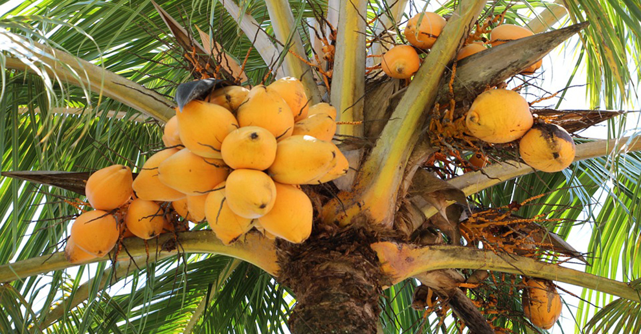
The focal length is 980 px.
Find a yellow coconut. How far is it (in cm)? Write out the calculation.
Pixel: (191, 173)
Opposite edges: (158, 171), (227, 174)
Apparent size = √((227 − 158)² + (174 − 171)²) = 69 px
Real size ≈ 19.7 cm
Distance from the camera = focal length × real size ÷ apparent size = 980 × 19.7 ÷ 69 = 279.8 cm
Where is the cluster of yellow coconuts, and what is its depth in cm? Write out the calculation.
Pixel: (221, 170)
Opposite edges: (71, 228), (335, 127)
Apparent size = √((335 − 71)² + (228 − 127)²) = 283 px
Real size ≈ 80.5 cm
Distance from the camera = focal length × real size ÷ apparent size = 980 × 80.5 ÷ 283 = 278.8 cm
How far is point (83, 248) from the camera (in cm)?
322.4
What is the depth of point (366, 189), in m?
3.38
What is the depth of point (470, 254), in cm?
353.8
